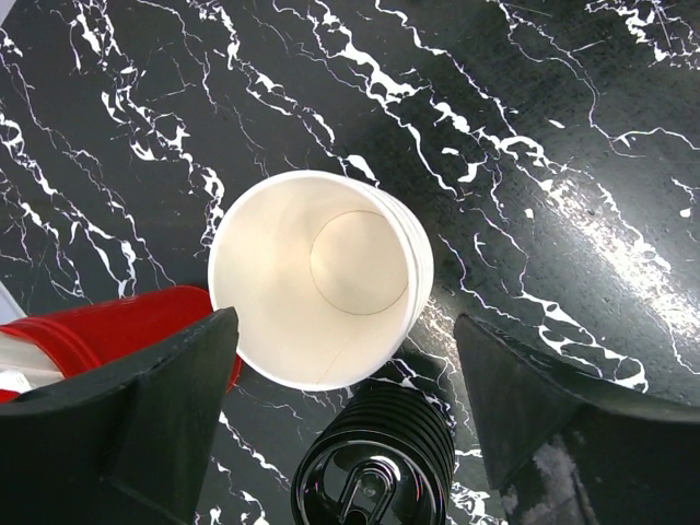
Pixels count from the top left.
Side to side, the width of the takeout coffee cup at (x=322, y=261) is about 3 inches.
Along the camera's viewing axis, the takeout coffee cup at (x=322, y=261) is 10 inches out.
